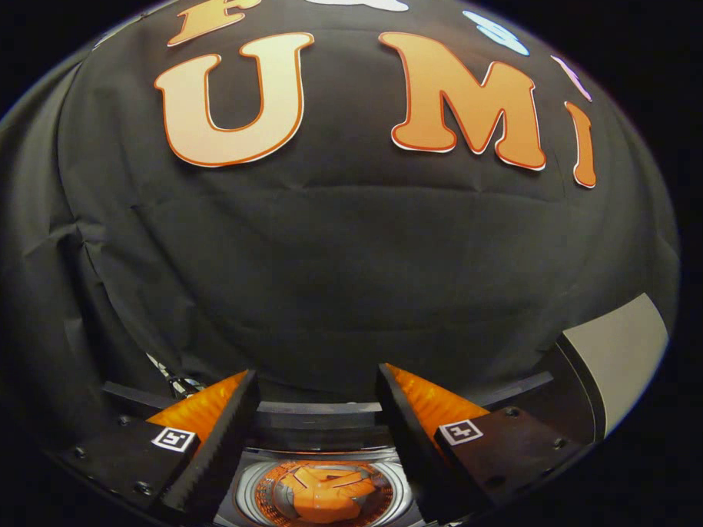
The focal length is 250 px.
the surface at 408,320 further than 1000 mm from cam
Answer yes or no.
no
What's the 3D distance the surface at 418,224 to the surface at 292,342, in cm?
46.2 cm
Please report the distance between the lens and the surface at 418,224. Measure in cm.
48.1 cm
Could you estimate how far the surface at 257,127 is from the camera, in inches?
14.5 in
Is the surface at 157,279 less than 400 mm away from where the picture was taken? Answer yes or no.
no
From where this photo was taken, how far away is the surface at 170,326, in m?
0.566 m
